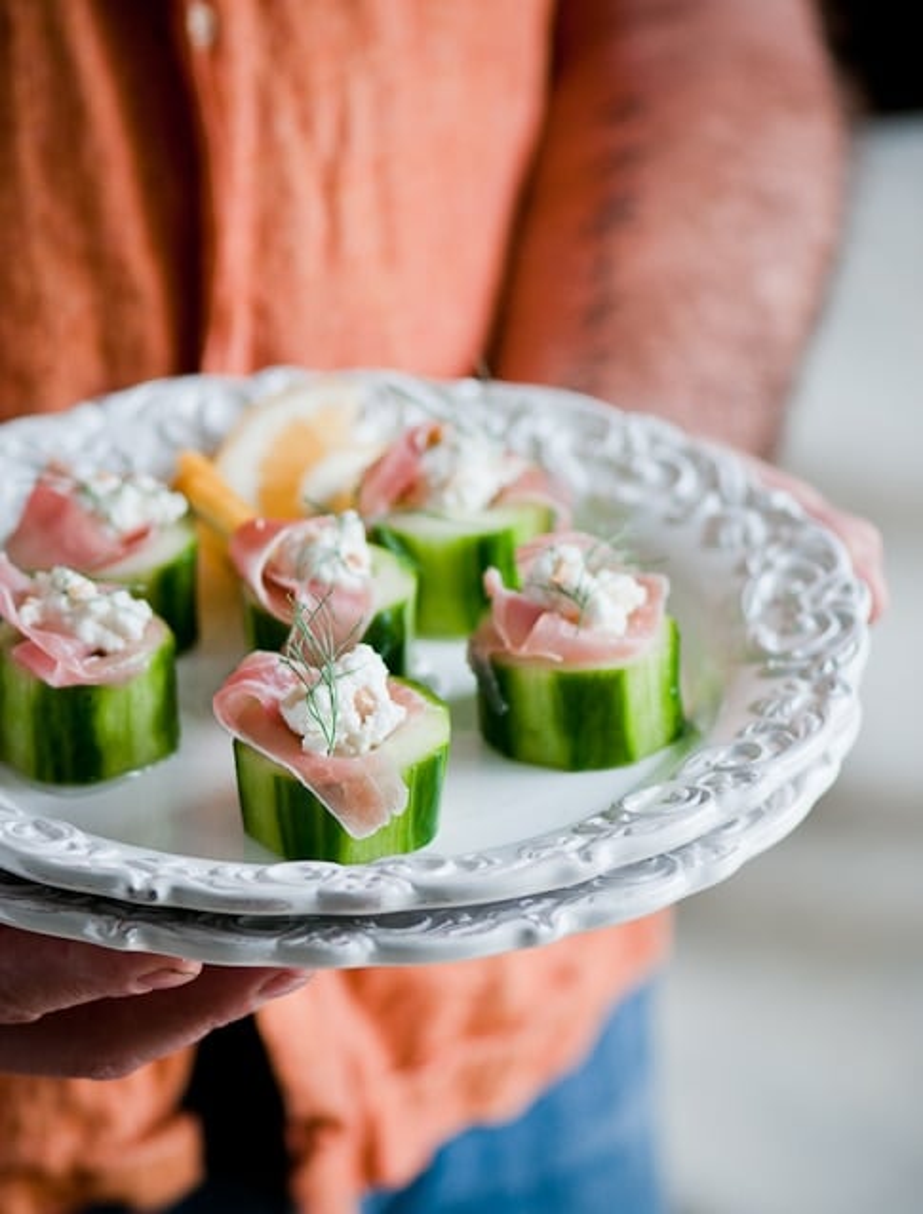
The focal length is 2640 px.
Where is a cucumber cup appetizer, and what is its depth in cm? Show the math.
Pixel: (333, 750)
Opposite edges: (255, 651), (412, 849)
Span in pixels = sqrt((412 - 255)^2 + (849 - 651)^2) = 253 px
Real span: about 5.6 cm
Depth = focal length * real span / span in pixels = 2640 * 5.6 / 253 = 58.4 cm
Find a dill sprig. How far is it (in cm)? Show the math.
Pixel: (318, 661)
Opposite edges: (313, 606), (328, 754)
Span in pixels = sqrt((328 - 313)^2 + (754 - 606)^2) = 149 px
Real span: about 3.4 cm
Depth = focal length * real span / span in pixels = 2640 * 3.4 / 149 = 60.2 cm
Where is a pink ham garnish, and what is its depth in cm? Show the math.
Pixel: (412, 482)
Opposite edges: (366, 472), (568, 493)
Span in pixels = sqrt((568 - 366)^2 + (493 - 472)^2) = 203 px
Real span: about 5.3 cm
Depth = focal length * real span / span in pixels = 2640 * 5.3 / 203 = 68.9 cm
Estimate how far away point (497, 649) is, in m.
0.633
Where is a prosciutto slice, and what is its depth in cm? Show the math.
Pixel: (322, 775)
Opposite edges: (225, 680), (400, 813)
Span in pixels = sqrt((400 - 225)^2 + (813 - 680)^2) = 220 px
Real span: about 4.8 cm
Depth = focal length * real span / span in pixels = 2640 * 4.8 / 220 = 57.6 cm
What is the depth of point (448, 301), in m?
0.831
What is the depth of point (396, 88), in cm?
79.0
